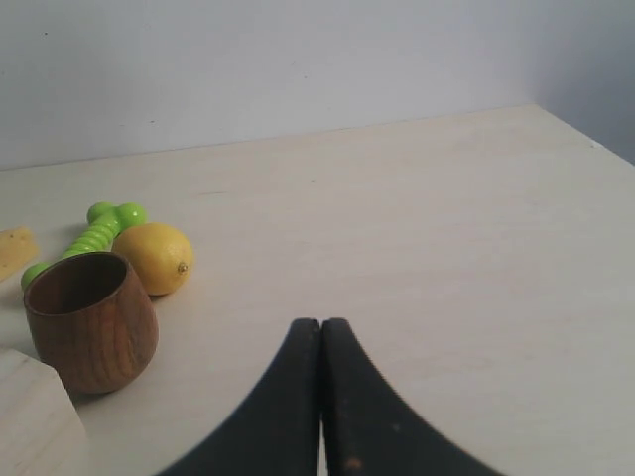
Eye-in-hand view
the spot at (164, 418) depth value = 308 millimeters
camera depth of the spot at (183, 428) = 301 millimeters
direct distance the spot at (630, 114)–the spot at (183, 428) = 756 millimeters
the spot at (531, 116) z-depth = 675 millimeters
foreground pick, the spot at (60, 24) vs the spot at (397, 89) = The spot at (60, 24)
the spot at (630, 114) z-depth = 736 millimeters
